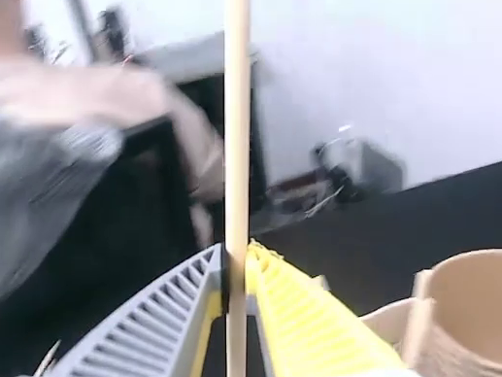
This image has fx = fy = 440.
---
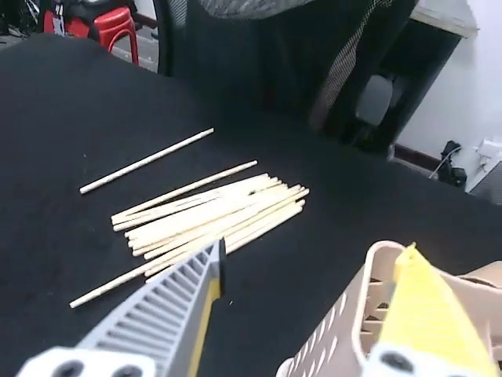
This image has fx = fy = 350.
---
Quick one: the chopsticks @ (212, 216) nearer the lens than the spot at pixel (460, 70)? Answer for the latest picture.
Yes.
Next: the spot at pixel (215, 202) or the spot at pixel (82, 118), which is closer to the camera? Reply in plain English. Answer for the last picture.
Of the spot at pixel (215, 202) and the spot at pixel (82, 118), the camera is closer to the spot at pixel (215, 202).
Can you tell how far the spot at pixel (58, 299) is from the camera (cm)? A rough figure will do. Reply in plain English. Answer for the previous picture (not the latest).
The camera is separated from the spot at pixel (58, 299) by 54 centimeters.
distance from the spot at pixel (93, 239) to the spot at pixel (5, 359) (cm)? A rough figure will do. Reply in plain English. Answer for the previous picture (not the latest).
Taking depth into account, the spot at pixel (93, 239) and the spot at pixel (5, 359) are 16 centimeters apart.
